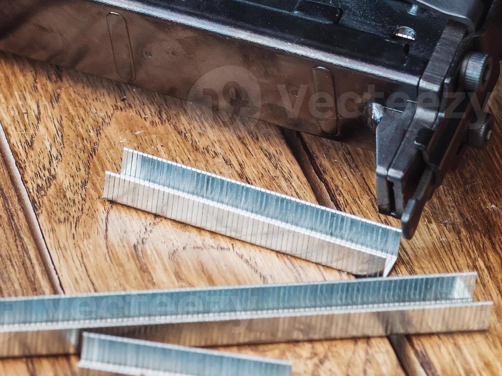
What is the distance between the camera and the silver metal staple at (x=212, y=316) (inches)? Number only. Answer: 14.6
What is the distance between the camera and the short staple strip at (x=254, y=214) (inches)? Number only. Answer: 15.4
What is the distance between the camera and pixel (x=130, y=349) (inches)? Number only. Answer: 14.4
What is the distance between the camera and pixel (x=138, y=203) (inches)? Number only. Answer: 15.8
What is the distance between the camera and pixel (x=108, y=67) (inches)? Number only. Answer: 16.6
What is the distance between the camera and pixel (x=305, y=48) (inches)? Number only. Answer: 15.2
